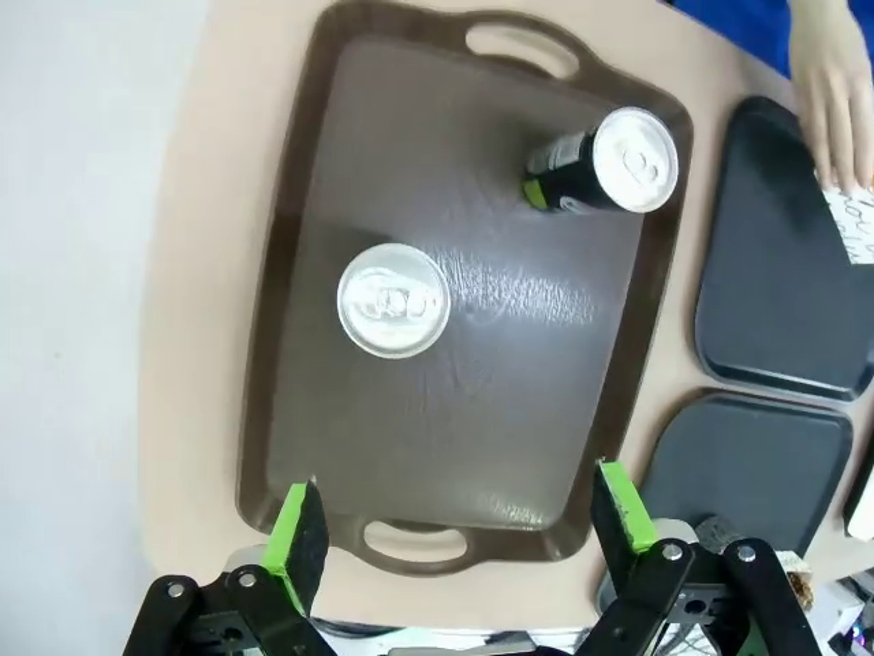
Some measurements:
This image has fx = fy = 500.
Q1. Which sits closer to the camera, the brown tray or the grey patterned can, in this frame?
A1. grey patterned can

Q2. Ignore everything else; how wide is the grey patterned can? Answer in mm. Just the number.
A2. 52

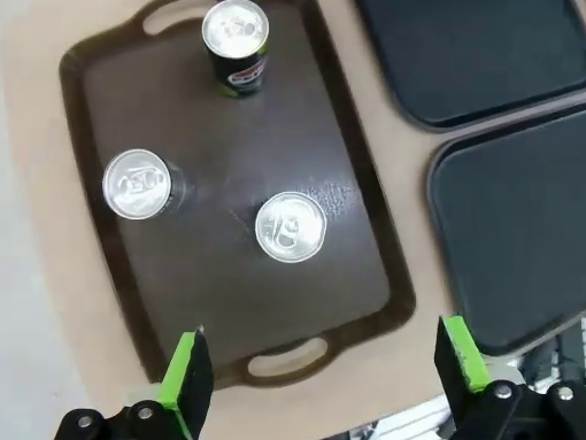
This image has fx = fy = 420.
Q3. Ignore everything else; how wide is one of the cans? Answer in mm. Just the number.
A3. 52

